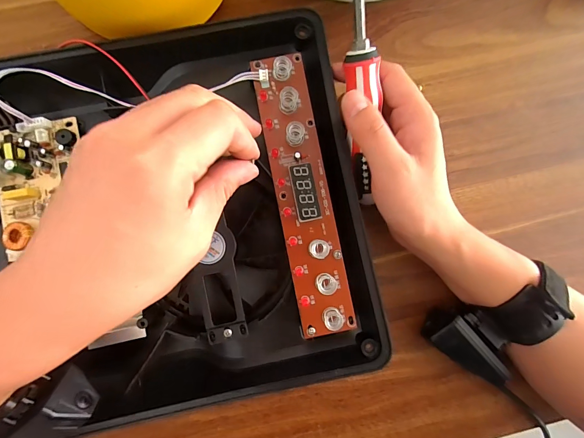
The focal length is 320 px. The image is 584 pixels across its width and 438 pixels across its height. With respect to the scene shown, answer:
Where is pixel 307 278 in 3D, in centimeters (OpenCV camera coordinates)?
(1.1, 4.3, 23.2)

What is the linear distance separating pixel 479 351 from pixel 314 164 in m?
0.191

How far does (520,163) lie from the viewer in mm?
297

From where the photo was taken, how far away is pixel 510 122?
299mm

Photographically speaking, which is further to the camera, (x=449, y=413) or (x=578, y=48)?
(x=578, y=48)

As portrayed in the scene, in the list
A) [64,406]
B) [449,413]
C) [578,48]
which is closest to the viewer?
[64,406]

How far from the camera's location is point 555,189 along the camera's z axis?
0.969 ft

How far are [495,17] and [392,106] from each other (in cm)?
18.4

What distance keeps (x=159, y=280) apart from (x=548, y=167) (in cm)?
34.5

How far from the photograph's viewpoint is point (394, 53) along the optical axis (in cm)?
29.8

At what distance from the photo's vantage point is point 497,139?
0.297m

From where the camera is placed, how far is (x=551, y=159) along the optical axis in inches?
11.69

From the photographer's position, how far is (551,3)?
310 millimetres

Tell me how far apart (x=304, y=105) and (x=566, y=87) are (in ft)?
0.874

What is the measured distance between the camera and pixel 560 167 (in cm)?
29.7

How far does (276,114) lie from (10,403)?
243 millimetres

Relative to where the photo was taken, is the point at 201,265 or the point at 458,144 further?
the point at 458,144

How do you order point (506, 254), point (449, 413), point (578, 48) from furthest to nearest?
point (578, 48) > point (449, 413) > point (506, 254)

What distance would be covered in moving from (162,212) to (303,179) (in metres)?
0.116

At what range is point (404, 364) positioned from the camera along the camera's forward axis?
0.281 meters

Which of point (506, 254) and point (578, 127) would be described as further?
point (578, 127)

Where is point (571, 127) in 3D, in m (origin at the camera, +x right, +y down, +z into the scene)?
(0.266, -0.087, 0.301)

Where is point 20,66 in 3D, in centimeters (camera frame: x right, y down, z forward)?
(-19.6, -11.0, 22.9)
